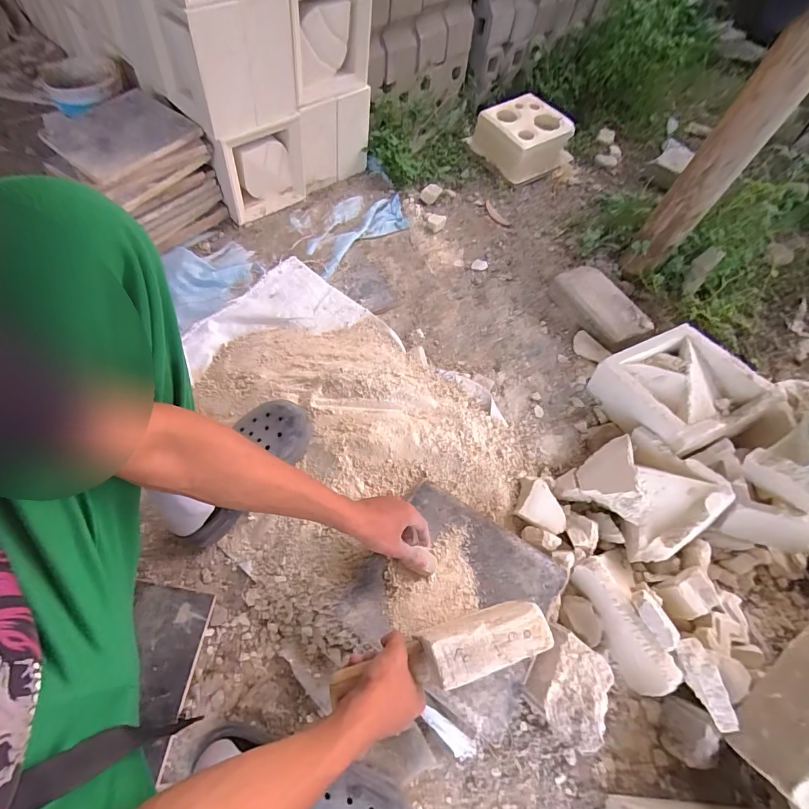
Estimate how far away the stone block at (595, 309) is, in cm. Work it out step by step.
Edges: (562, 272), (634, 343)
Physical size: about 22.3 cm
Size in pixels = sqrt((634 - 562)^2 + (343 - 272)^2) = 101 px
Focal length: about 420 px
Depth = focal length * physical size / size in pixels = 420 * 22.3 / 101 = 92.7 cm
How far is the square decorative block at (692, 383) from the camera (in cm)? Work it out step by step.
Edges: (620, 351), (738, 434)
Physical size: about 26.5 cm
Size in pixels = sqrt((738 - 620)^2 + (434 - 351)^2) = 144 px
Depth = focal length * physical size / size in pixels = 420 * 26.5 / 144 = 77.3 cm
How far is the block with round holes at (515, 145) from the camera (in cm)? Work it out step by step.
Edges: (484, 109), (554, 169)
Physical size: about 27.8 cm
Size in pixels = sqrt((554 - 484)^2 + (169 - 109)^2) = 92 px
Depth = focal length * physical size / size in pixels = 420 * 27.8 / 92 = 126.9 cm
